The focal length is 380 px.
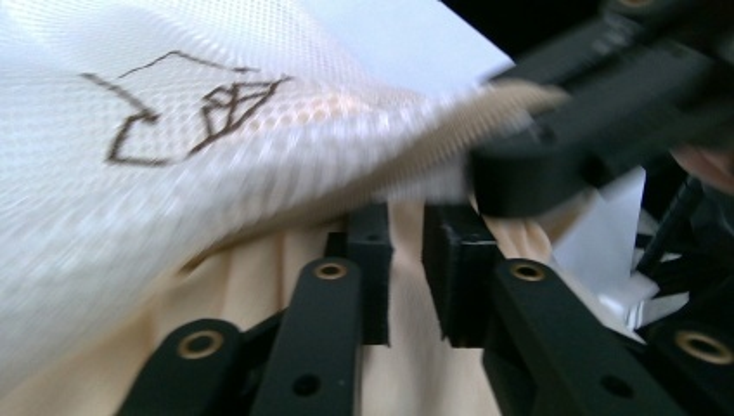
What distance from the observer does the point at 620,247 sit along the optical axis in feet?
0.929

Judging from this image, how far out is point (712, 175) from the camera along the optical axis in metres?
0.129

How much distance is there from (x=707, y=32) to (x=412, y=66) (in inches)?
7.92

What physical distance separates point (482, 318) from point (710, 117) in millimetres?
69

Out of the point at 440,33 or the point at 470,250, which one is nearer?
the point at 470,250

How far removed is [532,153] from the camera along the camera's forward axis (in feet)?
0.241

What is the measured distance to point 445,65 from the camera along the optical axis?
28.6 centimetres

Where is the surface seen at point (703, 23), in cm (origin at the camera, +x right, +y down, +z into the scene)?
(7.9, -4.3, 8.8)

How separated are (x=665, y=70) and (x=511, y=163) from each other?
4.5 centimetres

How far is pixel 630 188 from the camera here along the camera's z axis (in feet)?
1.040

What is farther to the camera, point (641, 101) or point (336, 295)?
point (641, 101)

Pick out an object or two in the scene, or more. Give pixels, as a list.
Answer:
- cream cloth [260, 295]
- mesh [128, 172]

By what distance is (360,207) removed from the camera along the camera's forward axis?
0.091 m

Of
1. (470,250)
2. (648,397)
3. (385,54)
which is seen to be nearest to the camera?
(648,397)

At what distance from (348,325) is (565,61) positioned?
0.269 ft

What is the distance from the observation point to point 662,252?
26.1 centimetres

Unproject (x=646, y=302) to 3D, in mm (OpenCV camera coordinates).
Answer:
(203, 68, 271)

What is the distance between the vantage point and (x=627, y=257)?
0.925ft
